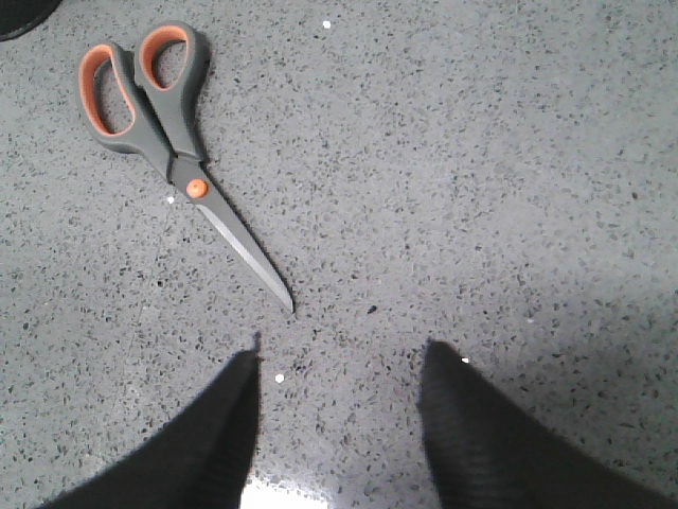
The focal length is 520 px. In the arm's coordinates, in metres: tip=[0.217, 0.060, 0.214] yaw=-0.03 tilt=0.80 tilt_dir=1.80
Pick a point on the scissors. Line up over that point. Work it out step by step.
Scissors: at (161, 133)
Going straight down, the gripper lands at: (411, 419)
Gap right in the image ≈ -0.118 m
Gap up in the image ≈ 0.150 m
Image right, in the arm's axes = (cos(yaw), sin(yaw)) = (cos(-0.03), sin(-0.03)) = (1.000, -0.030)
Image up, in the arm's axes = (-sin(yaw), cos(yaw)) = (0.030, 1.000)
Move = gap right × image right + gap up × image up = -0.118 × (1.000, -0.030) + 0.150 × (0.030, 1.000) = (-0.113, 0.154) m
New position = tip + move = (0.217, 0.060) + (-0.113, 0.154) = (0.104, 0.214) m
Length of the move = √((-0.113)² + 0.154²) = 0.191 m
Lined up to begin with (within 0.02 m)? 0.191 ≥ 0.02, so no
